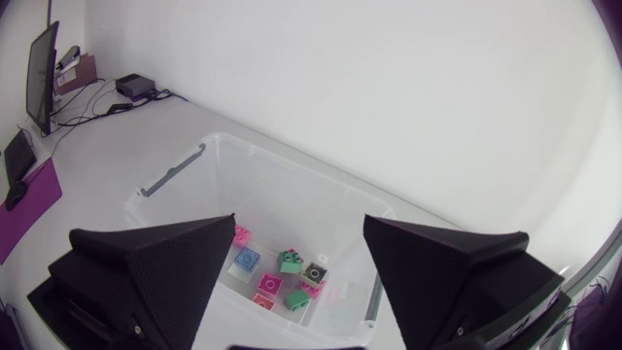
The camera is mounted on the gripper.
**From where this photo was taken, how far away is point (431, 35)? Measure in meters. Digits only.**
0.342

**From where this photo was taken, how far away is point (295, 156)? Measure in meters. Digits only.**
0.609

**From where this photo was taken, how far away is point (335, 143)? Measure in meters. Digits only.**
0.581

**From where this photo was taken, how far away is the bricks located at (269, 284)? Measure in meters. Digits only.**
0.307

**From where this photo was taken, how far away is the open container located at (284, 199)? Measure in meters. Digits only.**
0.317

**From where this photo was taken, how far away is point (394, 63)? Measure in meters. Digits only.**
0.413

